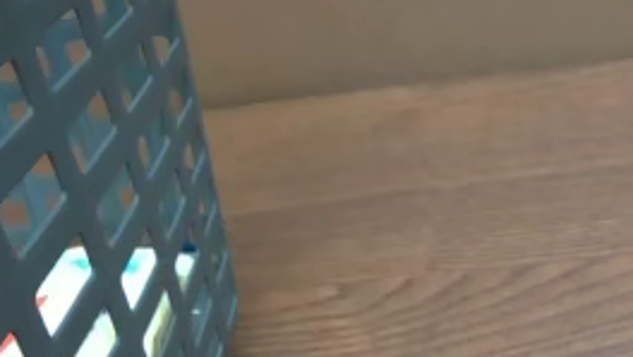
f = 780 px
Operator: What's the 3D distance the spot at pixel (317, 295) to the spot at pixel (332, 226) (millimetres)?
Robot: approx 65 millimetres
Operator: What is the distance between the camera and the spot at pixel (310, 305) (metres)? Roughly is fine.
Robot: About 0.41 metres from the camera.
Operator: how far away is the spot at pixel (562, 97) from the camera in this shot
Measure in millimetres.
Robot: Maybe 549 millimetres.
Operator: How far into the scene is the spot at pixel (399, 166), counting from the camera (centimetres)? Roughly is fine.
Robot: About 51 centimetres from the camera.
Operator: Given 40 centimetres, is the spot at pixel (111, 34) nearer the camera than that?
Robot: yes
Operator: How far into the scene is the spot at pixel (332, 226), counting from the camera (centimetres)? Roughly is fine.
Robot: The camera is 47 centimetres from the spot at pixel (332, 226).
